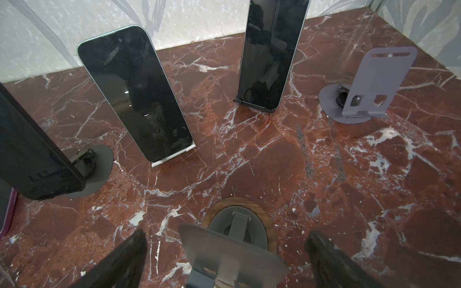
Prompt: If the teal-edged phone at column 134, row 92 and the black phone at column 32, row 154 got mixed up and traded places, where would the black phone at column 32, row 154 sit relative to the teal-edged phone at column 134, row 92 afterward, right or left?
Response: right

Prompt: From the camera's view, to which side is the black phone at column 32, row 154 displaced from the gripper, right or left?
Response: left

Prompt: If a hook dragged the lilac stand at column 379, row 77 horizontally until it lined up with the picture's centre, would it move left or right?
Response: left

Prompt: In the camera image, which way should you not move to go from the steeply propped phone at column 269, row 54 toward the teal-edged phone at column 134, row 92, right or left?
Response: right

